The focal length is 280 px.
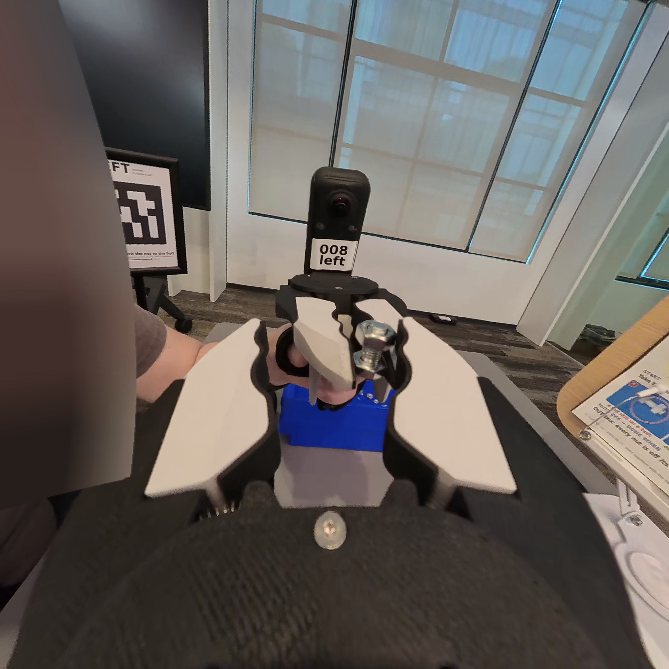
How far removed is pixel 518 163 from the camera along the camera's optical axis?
2.638 meters

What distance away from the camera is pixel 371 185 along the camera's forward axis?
8.629 ft

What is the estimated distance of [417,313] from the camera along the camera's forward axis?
10.529 feet

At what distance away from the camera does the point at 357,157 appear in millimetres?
2520

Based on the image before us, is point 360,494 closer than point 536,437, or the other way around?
point 536,437

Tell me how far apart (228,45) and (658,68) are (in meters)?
3.381

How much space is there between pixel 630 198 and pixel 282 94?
3207mm

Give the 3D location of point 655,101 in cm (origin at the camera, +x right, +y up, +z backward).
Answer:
(256.1, 186.3, -224.1)

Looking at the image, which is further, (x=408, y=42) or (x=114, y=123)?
(x=408, y=42)

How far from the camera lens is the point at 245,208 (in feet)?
8.446

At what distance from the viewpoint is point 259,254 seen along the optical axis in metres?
2.768

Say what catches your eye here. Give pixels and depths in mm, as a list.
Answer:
- blue bin [333, 427]: 402 mm
- instruction sheet [622, 416]: 329 mm
- bolt [374, 333]: 125 mm

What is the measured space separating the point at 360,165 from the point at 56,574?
2.966m

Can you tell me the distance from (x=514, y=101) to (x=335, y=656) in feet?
11.508

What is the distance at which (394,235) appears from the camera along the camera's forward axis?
9.361ft

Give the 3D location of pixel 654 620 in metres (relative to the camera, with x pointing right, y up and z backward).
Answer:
(0.342, -0.306, -0.300)

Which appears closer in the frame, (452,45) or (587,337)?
(452,45)

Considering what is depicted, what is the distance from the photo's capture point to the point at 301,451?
1.375 feet
